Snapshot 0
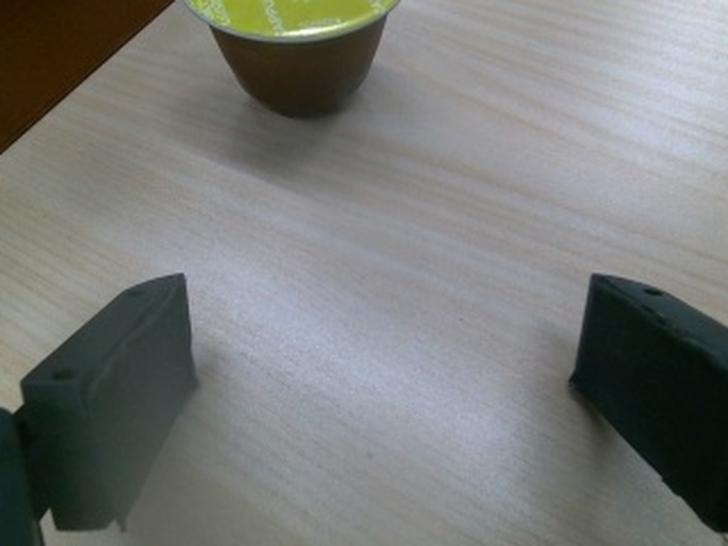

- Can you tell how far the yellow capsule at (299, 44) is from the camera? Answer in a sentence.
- I'd say 101 millimeters.
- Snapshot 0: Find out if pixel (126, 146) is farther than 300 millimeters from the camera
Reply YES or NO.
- NO.
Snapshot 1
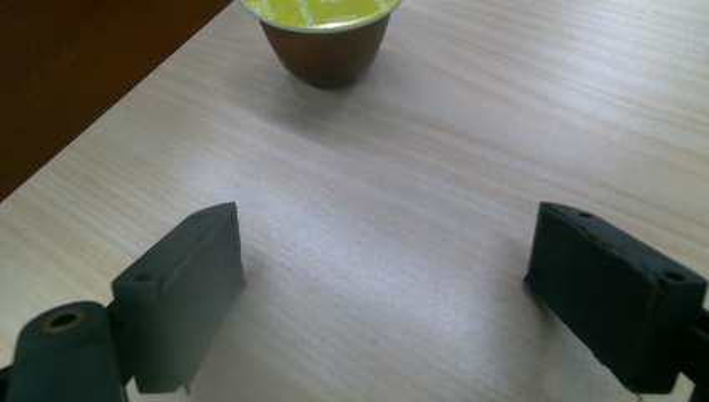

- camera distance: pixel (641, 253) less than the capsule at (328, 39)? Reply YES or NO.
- YES.
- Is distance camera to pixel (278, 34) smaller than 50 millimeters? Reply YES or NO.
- NO.
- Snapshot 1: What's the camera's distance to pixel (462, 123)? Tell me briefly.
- 127 millimeters or so.
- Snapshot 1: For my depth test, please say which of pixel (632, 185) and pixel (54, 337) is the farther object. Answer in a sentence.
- Pixel (632, 185) is more distant.
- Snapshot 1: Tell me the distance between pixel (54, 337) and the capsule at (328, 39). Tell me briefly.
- approx 90 millimeters
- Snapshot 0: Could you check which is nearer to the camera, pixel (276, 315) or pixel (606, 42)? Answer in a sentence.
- The closer one is pixel (276, 315).
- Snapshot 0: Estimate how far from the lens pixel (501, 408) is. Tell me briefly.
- 100 millimeters or so.
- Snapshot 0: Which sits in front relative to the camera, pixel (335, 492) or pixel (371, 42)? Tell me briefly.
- Pixel (335, 492), I think.
